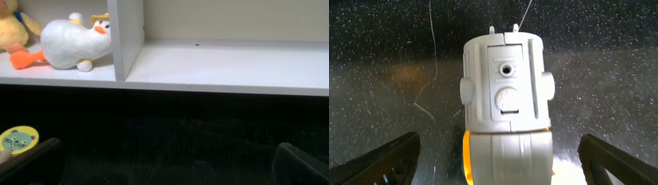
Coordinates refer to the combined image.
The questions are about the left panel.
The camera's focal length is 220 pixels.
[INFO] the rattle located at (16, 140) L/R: left
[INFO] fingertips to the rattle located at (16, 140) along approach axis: 0.15 m
